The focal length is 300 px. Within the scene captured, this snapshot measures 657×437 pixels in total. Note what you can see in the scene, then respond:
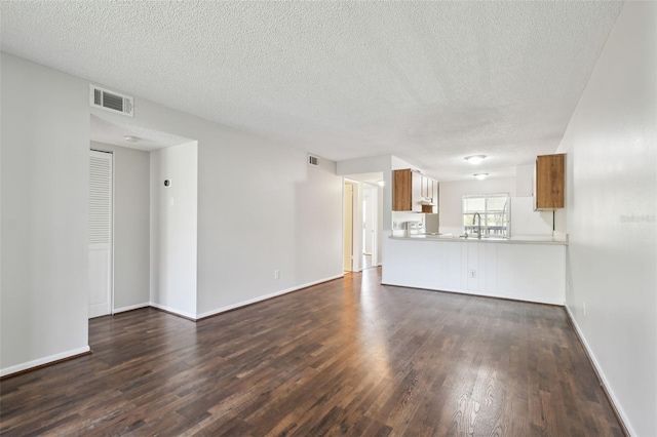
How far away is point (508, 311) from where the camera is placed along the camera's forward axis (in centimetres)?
425

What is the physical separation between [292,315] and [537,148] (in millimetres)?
5113

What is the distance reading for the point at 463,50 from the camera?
2355 millimetres

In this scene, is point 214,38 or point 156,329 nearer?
point 214,38

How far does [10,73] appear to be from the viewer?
2.43 m

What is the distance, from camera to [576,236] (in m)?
3.43

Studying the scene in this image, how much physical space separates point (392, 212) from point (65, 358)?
5.05 metres

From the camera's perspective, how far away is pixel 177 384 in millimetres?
2332

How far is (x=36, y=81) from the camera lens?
8.45 ft

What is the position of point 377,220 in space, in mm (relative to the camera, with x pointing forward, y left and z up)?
(8445, -1365, -43)

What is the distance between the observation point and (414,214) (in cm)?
725

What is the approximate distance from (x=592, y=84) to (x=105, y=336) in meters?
5.42

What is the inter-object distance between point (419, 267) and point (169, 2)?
5.17m

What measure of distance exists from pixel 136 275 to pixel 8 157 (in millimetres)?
2436

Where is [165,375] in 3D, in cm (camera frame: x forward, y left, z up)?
(246, 133, -129)

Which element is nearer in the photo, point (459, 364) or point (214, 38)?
point (214, 38)

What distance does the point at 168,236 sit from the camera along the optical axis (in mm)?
4266

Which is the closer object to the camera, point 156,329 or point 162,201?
point 156,329

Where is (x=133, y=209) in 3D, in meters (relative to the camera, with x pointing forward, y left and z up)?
(4.41, 2.84, 0.13)

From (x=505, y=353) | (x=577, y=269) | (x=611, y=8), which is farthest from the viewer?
(x=577, y=269)

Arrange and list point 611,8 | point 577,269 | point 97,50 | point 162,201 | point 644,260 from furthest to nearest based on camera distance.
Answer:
point 162,201, point 577,269, point 97,50, point 611,8, point 644,260

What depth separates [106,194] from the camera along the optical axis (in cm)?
411

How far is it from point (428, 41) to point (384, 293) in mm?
4010
